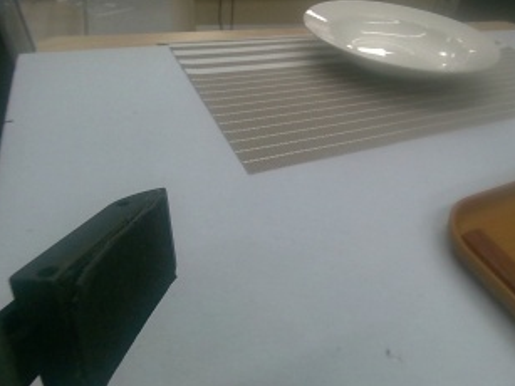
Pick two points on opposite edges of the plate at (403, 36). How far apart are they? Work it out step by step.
Physical span ≈ 20.8 cm
Edge pixels: (304, 17), (498, 56)
Apparent span = √((498 − 304)² + (56 − 17)²) = 198 px
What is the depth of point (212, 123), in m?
0.277
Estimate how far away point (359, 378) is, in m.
0.149
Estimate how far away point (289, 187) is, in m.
0.232
